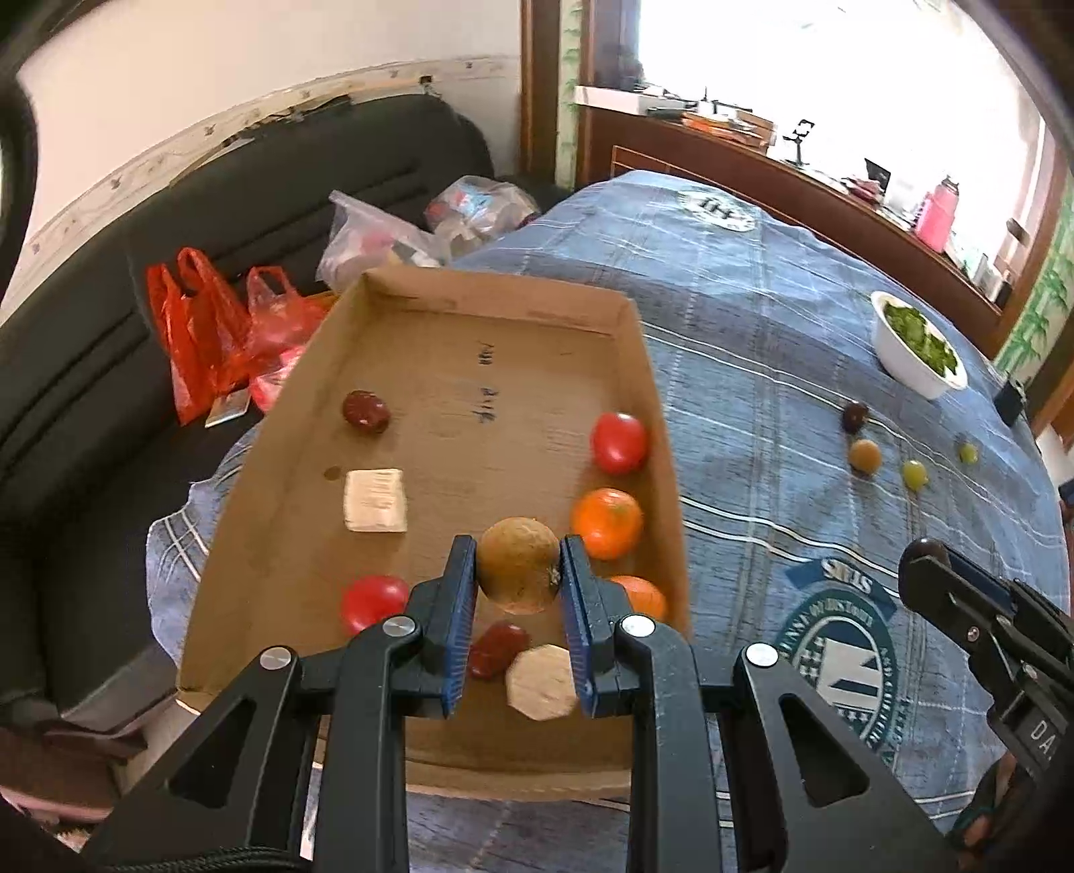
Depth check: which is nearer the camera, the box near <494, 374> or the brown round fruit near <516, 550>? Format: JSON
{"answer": "brown round fruit"}
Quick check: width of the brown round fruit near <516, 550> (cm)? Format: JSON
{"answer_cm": 2.3}
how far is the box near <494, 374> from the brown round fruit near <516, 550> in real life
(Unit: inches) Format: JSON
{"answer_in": 6.9}
